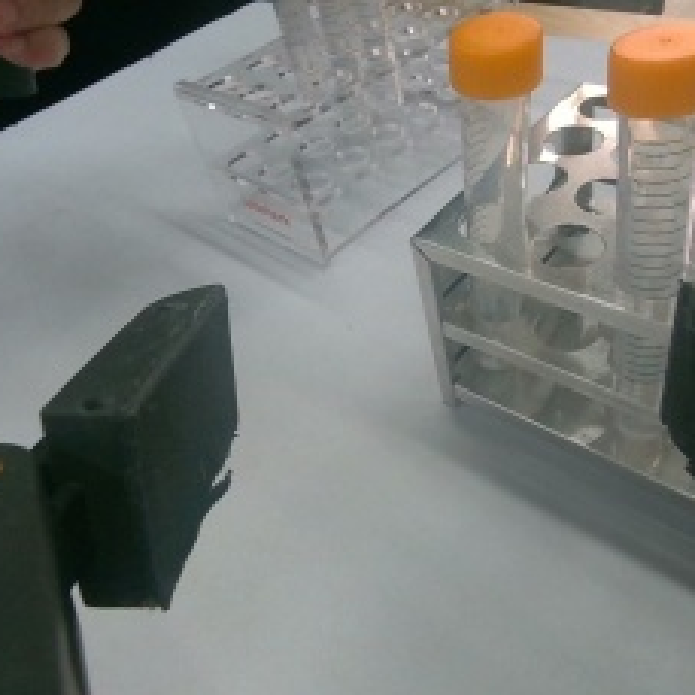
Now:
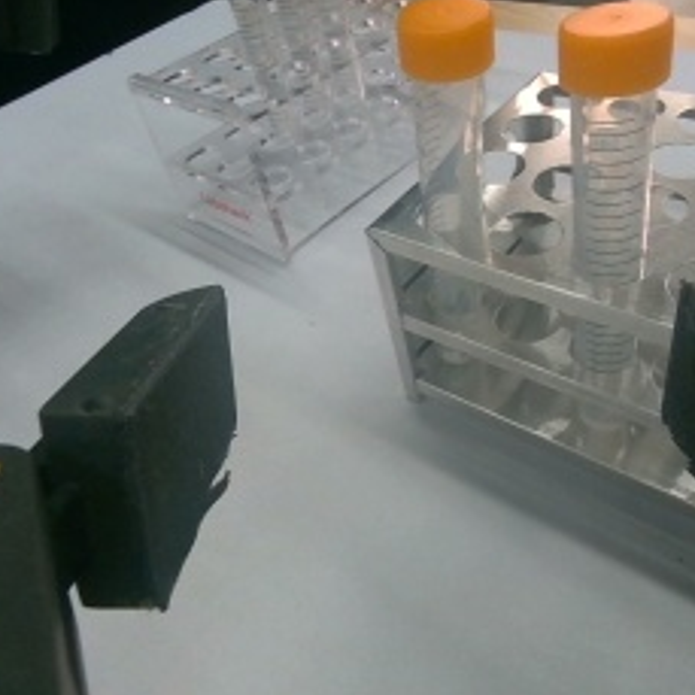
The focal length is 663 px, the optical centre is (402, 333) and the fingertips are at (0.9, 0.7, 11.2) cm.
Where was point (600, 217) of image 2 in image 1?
[643, 232]
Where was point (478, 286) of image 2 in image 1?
[515, 295]
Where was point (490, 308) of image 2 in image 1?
[529, 316]
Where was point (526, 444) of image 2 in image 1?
[561, 450]
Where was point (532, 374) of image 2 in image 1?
[567, 382]
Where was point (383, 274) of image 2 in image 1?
[425, 282]
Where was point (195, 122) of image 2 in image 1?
[237, 128]
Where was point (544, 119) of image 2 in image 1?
[585, 131]
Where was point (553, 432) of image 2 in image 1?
[588, 439]
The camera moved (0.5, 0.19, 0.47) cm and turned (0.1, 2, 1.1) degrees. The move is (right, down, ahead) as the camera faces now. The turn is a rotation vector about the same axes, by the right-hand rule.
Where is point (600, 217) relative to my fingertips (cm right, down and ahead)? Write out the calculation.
In image 1: (643, 232)
Lens distortion: small, but there's too little parallax to triangulate reliably
Depth ≈ 14.3 cm
Right of the camera = (x - centre x) * depth / focal length = (600 - 402) * 14.3 / 663 = 4.3 cm
Down from the camera = (y - centre y) * depth / focal length = (217 - 333) * 14.3 / 663 = -2.5 cm
Offset = (right, down, depth) - fingertips = (4.3, -2.5, 14.3) - (0.9, 0.7, 11.2) = (3.4, -3.2, 3.1) cm
Between the fingers? no
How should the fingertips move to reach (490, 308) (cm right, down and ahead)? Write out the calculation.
In image 1: (529, 316)
Lens distortion: small
With the camera's turn undone = (529, 316) rotated by (-0.1, -2, -1.1) degrees = (505, 315)
Disparity in x = 505 - 490 = 15 px
Pixels from centre = 505 - 402 = 103 px
Depth = (focal length * move right - pixels from centre * move ahead) / disparity = (663 * 0.5 - 103 * 0.47) / 15 = (331.5 - 48.41) / 15 = 283.09 / 15 = 18.9 cm
Right of the camera = (x - centre x) * depth / focal length = (490 - 402) * 18.9 / 663 = 2.5 cm
Down from the camera = (y - centre y) * depth / focal length = (308 - 333) * 18.9 / 663 = -0.7 cm
Offset = (right, down, depth) - fingertips = (2.5, -0.7, 18.9) - (0.9, 0.7, 11.2) = (1.6, -1.4, 7.7) cm
Between the fingers? no
